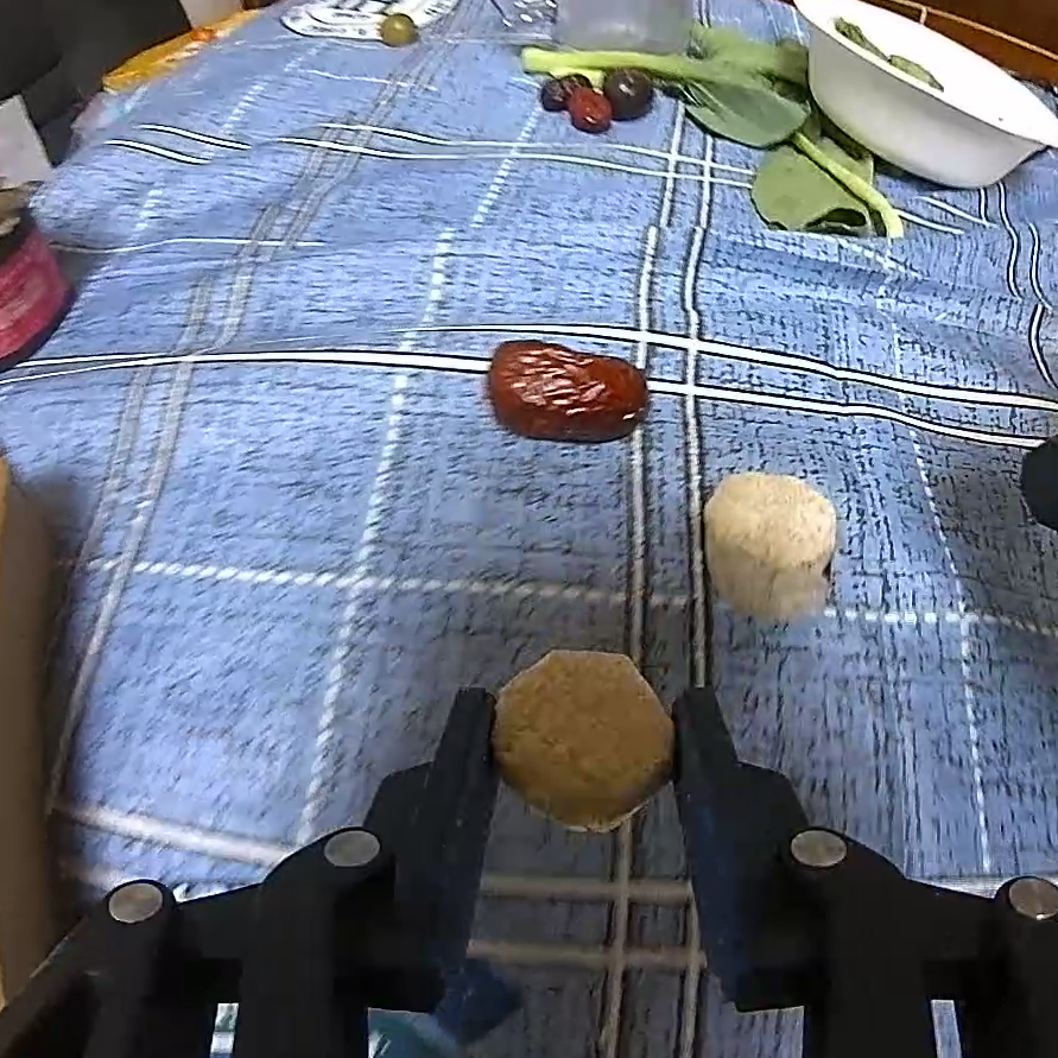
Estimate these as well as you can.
width (the brown hexagonal cake at (581, 753)): 3 cm.
the white bowl at (929, 99) z distance from camera: 24 cm.
the red date at (565, 390) long side: 4 cm.
distance between the green olive at (397, 27) and the brown hexagonal cake at (581, 753): 44 cm.
proximity winner the red date at (565, 390) vs the brown hexagonal cake at (581, 753): The brown hexagonal cake.
